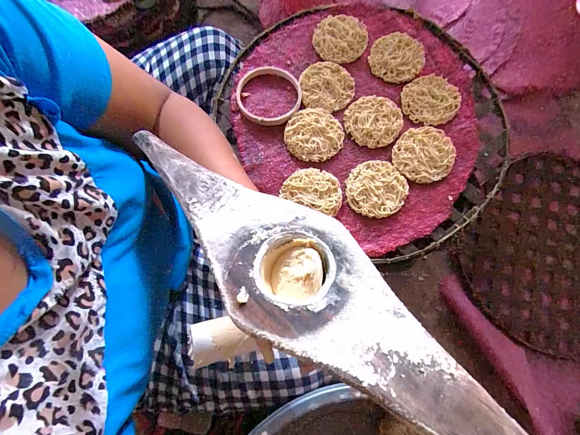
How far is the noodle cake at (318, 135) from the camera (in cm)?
39.5
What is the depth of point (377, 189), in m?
0.37
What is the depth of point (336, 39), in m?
0.42
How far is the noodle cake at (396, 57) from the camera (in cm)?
41.8
